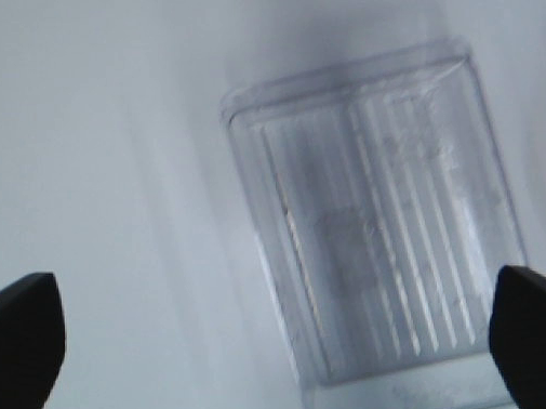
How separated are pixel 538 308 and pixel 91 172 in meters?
0.276

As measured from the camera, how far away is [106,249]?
32.9 centimetres

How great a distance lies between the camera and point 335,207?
0.324m

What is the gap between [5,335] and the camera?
0.324ft

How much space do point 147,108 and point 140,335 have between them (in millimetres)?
139

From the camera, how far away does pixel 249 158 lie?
0.323m

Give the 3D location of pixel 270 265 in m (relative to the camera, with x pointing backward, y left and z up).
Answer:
(-0.328, 0.001, -0.037)

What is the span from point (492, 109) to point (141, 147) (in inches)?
8.34

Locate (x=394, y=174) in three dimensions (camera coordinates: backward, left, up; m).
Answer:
(-0.321, -0.073, 0.018)

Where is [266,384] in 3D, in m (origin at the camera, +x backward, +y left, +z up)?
(-0.336, 0.004, -0.109)

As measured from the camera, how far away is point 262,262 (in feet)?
1.077

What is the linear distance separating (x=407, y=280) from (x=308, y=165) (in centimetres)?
9.2

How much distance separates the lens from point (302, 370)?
335 millimetres

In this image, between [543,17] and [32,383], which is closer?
[32,383]

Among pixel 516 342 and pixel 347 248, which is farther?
pixel 347 248

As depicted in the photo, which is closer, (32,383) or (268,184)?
(32,383)

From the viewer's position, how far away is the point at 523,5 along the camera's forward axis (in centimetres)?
30.9

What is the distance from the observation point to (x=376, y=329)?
1.085ft

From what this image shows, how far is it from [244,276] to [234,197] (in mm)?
49

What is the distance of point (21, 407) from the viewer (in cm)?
10.5

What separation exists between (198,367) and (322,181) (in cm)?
13.7
